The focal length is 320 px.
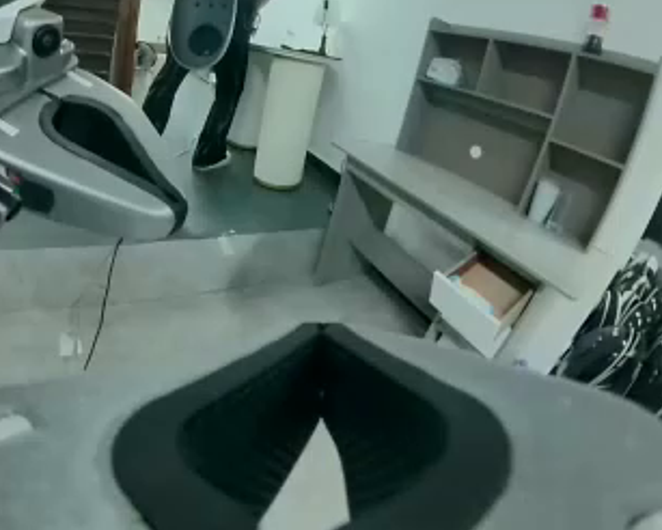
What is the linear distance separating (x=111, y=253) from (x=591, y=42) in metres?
1.783

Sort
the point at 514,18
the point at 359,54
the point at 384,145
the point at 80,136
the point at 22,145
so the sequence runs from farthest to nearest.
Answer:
the point at 359,54 > the point at 384,145 > the point at 514,18 > the point at 80,136 > the point at 22,145

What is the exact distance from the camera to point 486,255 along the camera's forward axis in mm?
930

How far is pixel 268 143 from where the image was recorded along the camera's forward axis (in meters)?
1.663

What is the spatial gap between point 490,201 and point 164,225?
1.154 meters

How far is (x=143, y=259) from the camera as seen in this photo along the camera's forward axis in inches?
46.04

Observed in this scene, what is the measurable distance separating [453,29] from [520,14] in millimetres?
273

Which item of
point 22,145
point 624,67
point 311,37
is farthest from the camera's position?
point 311,37

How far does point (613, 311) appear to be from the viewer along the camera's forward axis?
4.329ft

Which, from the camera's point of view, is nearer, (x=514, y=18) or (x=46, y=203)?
(x=46, y=203)

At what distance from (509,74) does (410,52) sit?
0.563 metres

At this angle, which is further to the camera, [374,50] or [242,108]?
[242,108]

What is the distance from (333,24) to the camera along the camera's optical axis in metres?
1.648

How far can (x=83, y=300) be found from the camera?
1129 millimetres

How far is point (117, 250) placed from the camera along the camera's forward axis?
3.581 ft

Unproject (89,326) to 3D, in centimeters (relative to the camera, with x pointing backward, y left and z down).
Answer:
(-109.4, 88.8, 27.9)

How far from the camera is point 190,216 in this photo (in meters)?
1.330

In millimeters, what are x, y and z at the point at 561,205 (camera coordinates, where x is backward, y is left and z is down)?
(-939, -761, -153)

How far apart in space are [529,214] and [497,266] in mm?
282

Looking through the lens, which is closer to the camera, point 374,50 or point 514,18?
point 514,18

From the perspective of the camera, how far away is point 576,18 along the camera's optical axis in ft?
2.380

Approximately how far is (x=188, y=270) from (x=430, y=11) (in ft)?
5.300

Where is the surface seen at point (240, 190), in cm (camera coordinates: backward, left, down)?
(-163.9, 47.8, -37.5)
